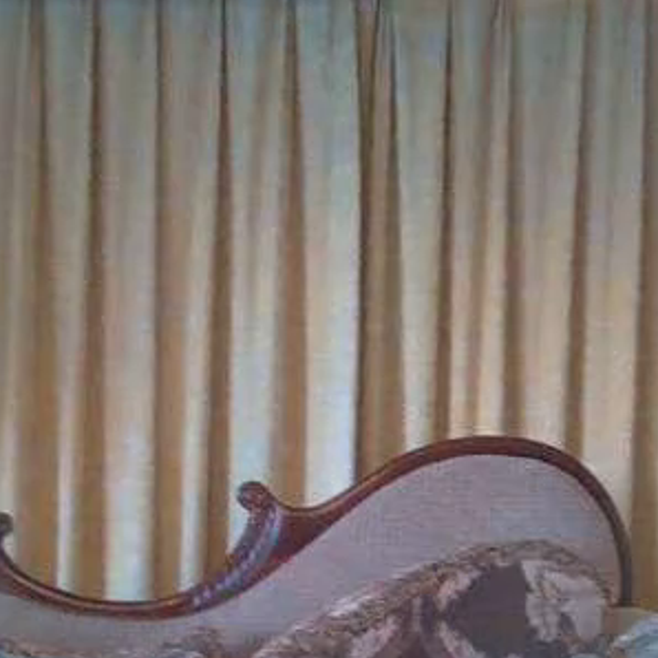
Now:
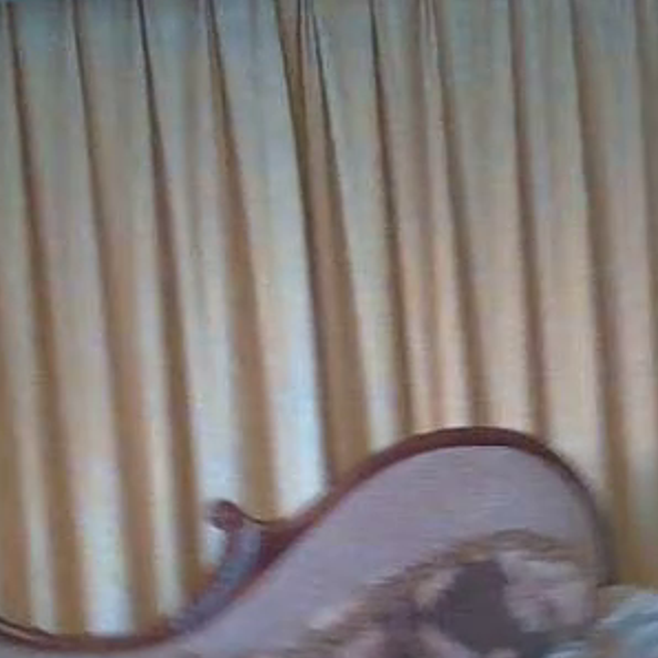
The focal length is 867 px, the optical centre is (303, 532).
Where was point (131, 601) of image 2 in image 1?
[153, 571]
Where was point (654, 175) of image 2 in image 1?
out of view
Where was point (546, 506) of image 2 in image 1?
[571, 522]
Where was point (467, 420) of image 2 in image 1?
[500, 430]
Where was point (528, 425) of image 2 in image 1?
[561, 442]
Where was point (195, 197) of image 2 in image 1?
[256, 185]
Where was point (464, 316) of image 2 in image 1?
[508, 329]
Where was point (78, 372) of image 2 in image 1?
[123, 343]
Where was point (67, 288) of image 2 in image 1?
[122, 260]
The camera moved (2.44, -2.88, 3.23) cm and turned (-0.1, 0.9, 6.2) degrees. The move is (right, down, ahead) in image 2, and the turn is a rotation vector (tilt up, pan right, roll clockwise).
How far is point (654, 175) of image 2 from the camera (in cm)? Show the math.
In image 1: out of view, so can't triangulate
Depth by eye: about 234.8 cm
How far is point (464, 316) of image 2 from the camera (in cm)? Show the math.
In image 1: (508, 329)
Lens distortion: small
With the camera's turn undone = (508, 329) rotated by (0.1, -0.9, -6.2) degrees = (471, 308)
Disparity in y = 308 - 316 = -8 px, too small to triangulate
Depth by eye: about 236.3 cm
